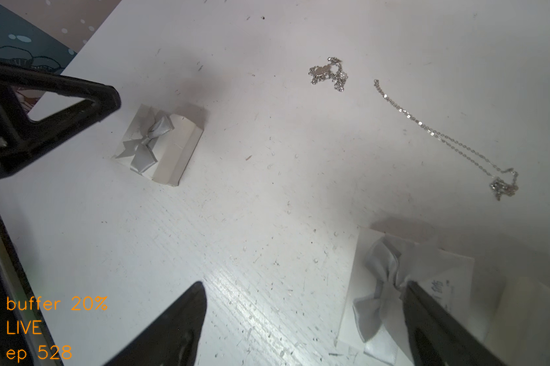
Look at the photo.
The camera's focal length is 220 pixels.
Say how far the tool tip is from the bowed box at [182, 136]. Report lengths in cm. about 24.1 cm
